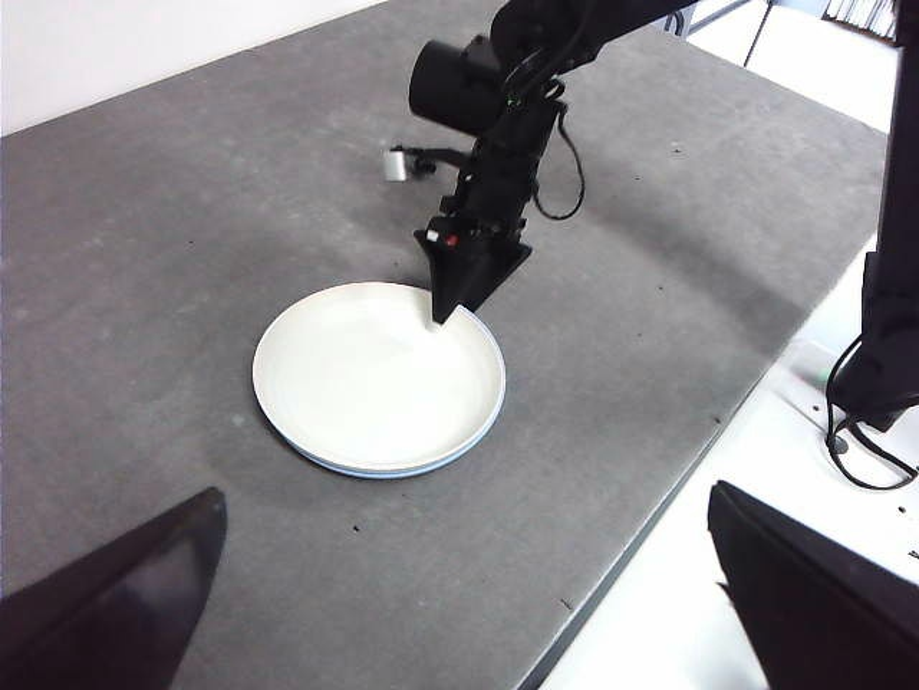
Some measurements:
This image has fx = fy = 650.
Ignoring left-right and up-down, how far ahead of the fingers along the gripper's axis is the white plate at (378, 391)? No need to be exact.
16in.
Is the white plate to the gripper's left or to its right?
Left.
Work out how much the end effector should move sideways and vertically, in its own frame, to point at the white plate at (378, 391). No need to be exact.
Left 3in, down 6in.
